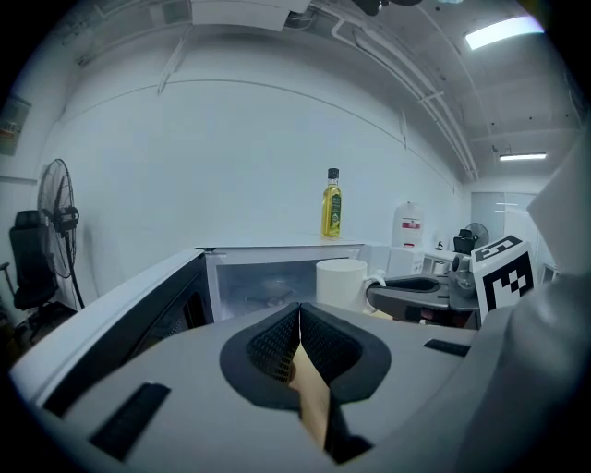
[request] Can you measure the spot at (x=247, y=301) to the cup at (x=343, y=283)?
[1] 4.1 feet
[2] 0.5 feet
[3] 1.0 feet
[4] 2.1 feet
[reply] [3] 1.0 feet
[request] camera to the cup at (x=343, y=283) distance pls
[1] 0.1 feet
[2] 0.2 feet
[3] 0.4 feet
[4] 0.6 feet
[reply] [4] 0.6 feet
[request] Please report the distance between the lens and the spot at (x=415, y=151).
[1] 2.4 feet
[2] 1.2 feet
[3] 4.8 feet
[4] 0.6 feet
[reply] [3] 4.8 feet
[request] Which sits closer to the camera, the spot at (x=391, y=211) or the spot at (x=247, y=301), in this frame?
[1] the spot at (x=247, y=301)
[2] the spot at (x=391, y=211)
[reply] [1] the spot at (x=247, y=301)
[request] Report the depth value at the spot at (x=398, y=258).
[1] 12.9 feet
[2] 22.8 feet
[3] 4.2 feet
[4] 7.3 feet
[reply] [3] 4.2 feet
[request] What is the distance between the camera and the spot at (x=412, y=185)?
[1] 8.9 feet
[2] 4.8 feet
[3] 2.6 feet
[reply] [2] 4.8 feet
